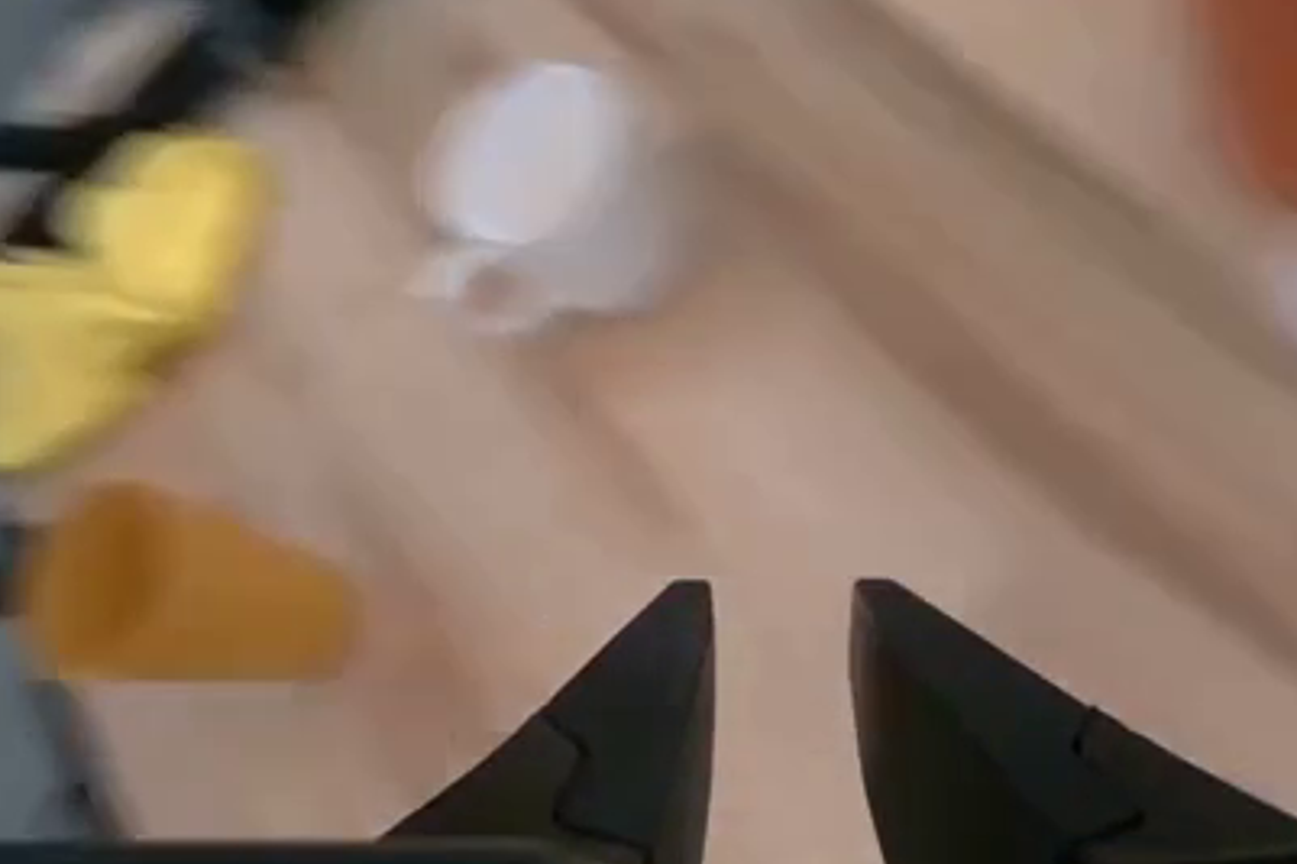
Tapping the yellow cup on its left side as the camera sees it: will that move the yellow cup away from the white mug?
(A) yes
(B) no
B
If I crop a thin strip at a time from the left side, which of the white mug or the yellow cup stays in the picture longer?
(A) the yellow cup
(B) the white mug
B
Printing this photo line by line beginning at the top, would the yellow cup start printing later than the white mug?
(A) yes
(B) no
A
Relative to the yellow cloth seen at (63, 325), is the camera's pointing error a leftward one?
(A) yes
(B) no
B
